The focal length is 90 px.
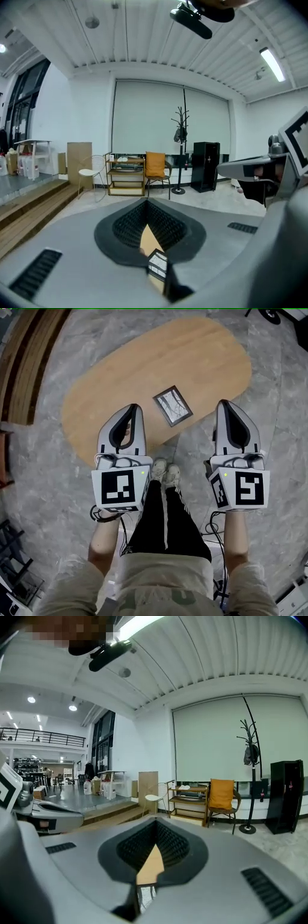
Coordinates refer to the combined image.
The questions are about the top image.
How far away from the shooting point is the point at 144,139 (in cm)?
200.9

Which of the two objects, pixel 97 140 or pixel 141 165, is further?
pixel 141 165

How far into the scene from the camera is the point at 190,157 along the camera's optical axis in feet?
7.426

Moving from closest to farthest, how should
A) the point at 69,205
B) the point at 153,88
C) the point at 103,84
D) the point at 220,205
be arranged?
the point at 69,205
the point at 220,205
the point at 103,84
the point at 153,88

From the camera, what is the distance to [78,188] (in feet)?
4.454

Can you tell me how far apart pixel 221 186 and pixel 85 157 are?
3.283m

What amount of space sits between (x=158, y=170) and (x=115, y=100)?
6.085ft

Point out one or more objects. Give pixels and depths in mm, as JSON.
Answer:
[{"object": "orange cushion", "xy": [156, 166], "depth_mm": 1723}, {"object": "coat stand", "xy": [182, 129], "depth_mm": 1757}]

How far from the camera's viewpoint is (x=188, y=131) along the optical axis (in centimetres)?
221.2

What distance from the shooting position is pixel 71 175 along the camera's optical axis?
1.492 meters

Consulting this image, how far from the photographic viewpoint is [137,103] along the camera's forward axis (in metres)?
1.923

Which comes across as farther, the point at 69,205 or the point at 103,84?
the point at 103,84

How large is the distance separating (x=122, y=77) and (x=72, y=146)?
6.619 feet

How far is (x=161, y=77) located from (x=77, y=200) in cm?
317.2

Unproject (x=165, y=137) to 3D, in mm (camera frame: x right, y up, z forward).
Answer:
(276, 373, 2103)

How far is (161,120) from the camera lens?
205.5cm

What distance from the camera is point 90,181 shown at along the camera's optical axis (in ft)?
5.230

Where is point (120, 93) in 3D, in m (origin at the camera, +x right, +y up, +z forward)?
(-0.772, 1.446, 1.832)
